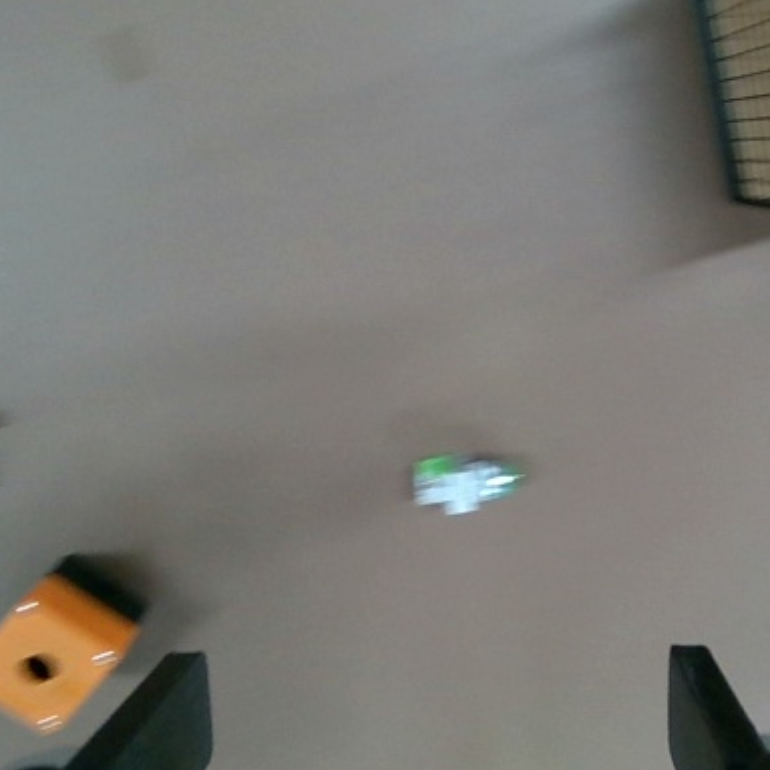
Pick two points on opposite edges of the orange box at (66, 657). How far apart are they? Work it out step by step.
Real size ≈ 7.3 cm
Edges: (12, 612), (98, 684)
Apparent size = √((98 - 12)² + (684 - 612)²) = 112 px
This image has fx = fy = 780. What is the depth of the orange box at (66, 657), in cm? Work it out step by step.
Depth = focal length · real size / apparent size = 780 · 7.3 / 112 = 50.8 cm
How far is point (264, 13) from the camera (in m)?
0.471
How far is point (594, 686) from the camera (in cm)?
63.2
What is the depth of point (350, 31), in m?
0.478
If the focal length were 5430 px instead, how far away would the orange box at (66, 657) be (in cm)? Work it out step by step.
Depth = focal length · real size / apparent size = 5430 · 7.3 / 112 = 353.9 cm
